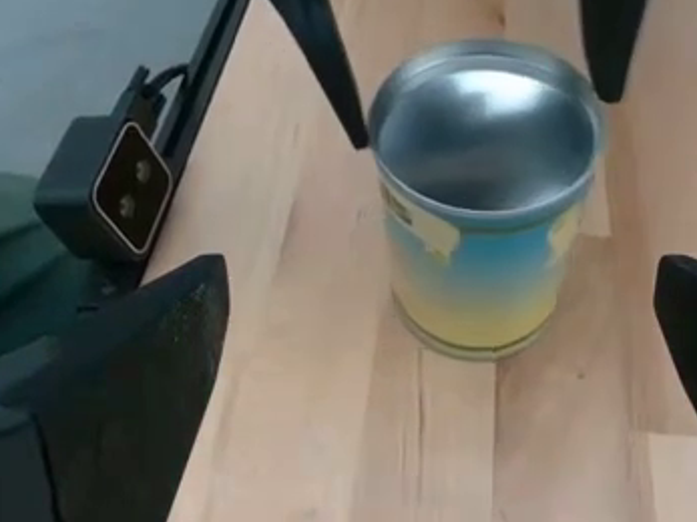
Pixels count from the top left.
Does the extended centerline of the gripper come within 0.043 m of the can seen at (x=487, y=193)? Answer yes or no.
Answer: yes
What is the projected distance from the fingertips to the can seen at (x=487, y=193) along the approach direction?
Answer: 6.4 cm
